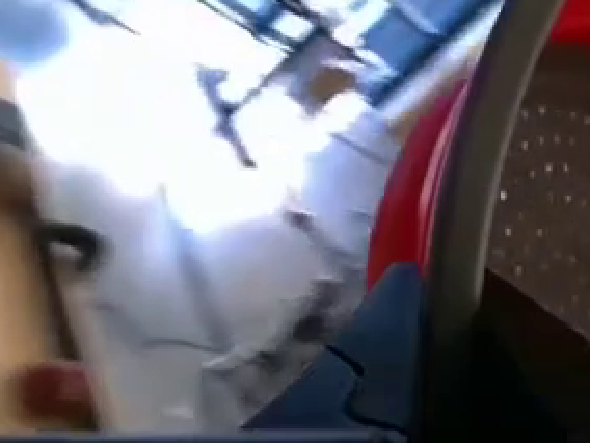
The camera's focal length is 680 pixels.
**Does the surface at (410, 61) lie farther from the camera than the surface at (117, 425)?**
yes

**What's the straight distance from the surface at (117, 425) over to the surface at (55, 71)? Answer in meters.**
2.43 metres

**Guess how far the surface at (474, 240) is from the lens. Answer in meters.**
0.08 metres

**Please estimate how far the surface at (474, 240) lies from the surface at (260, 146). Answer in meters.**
3.73 metres

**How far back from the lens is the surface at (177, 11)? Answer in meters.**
3.84 metres

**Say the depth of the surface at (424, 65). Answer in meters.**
4.36 metres

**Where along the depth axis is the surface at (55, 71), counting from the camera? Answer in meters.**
2.78 metres

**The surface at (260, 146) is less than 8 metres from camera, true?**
yes

